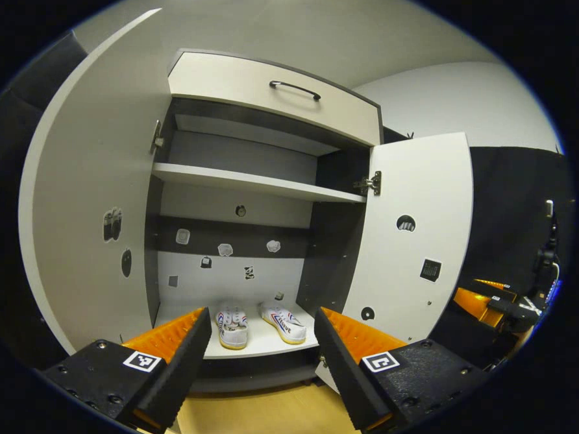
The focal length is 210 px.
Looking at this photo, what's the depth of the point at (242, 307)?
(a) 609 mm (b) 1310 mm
a
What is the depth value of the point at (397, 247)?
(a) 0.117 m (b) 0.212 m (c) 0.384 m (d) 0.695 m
c
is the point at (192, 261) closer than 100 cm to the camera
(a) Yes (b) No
a
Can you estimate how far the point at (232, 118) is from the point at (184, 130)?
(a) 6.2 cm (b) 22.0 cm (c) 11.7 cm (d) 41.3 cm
b
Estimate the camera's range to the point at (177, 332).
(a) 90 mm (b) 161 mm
a
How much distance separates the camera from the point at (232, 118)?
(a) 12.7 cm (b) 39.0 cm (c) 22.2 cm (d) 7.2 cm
b
